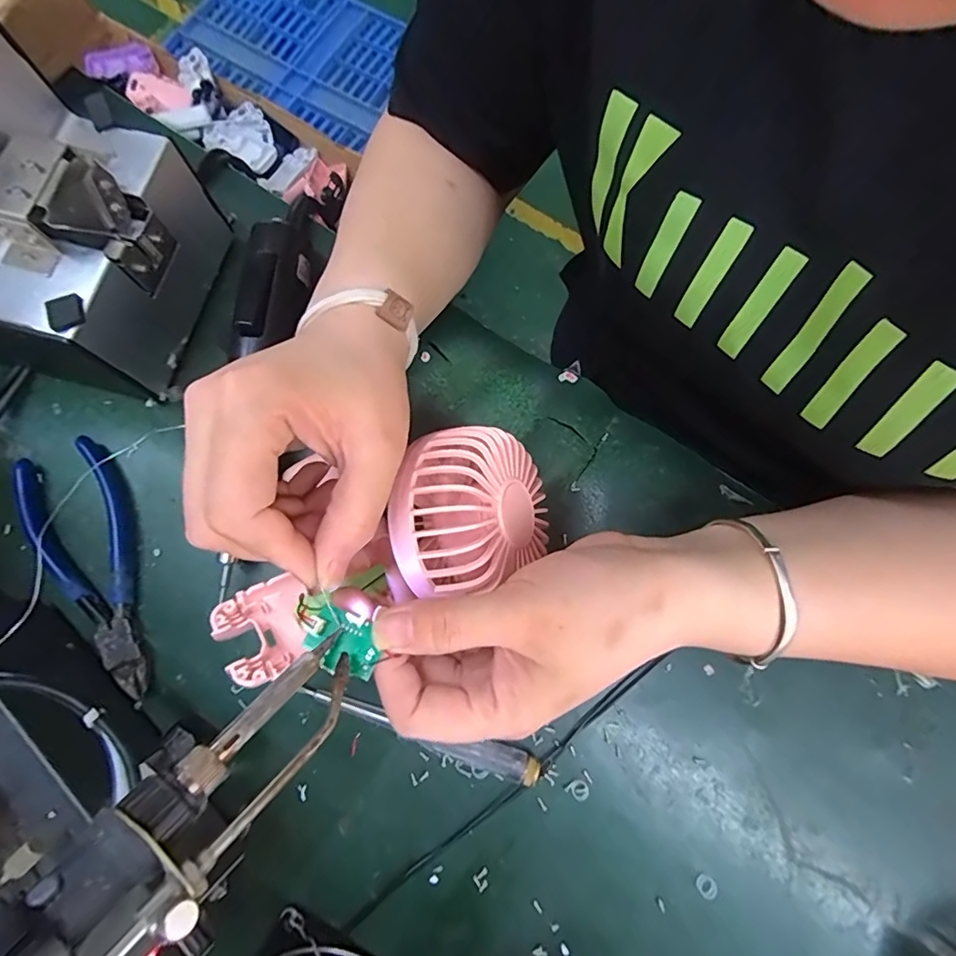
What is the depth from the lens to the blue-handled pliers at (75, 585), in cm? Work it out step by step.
Edges: (39, 467), (126, 693)
Real span parallel to the image plane ≈ 13.9 cm
Span in pixels = √((126 − 39)² + (693 − 467)²) = 242 px
Focal length ≈ 510 px
Depth = focal length × real span ÷ span in pixels = 510 × 13.9 ÷ 242 = 29.3 cm
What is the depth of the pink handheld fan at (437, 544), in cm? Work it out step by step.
Edges: (209, 618), (541, 479)
Real span parallel to the image plane ≈ 16.2 cm
Span in pixels = √((541 − 209)² + (618 − 479)²) = 360 px
Depth = focal length × real span ÷ span in pixels = 510 × 16.2 ÷ 360 = 22.9 cm
